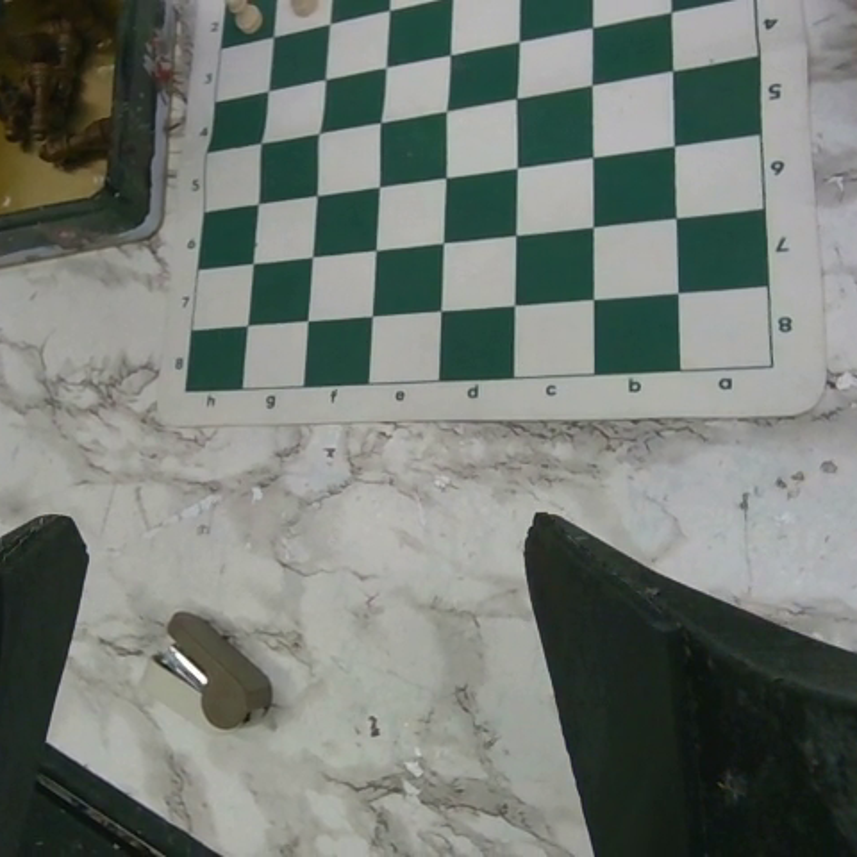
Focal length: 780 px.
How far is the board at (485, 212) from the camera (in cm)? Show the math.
Physical span ≈ 34.0 cm
Edges: (170, 212), (813, 212)
Span in the image = 813 - 170 = 643 px
Depth = focal length × physical span / span in the image = 780 × 34.0 / 643 = 41.2 cm
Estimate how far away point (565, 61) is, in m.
0.396
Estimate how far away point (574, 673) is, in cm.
12.1
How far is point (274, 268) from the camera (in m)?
0.440
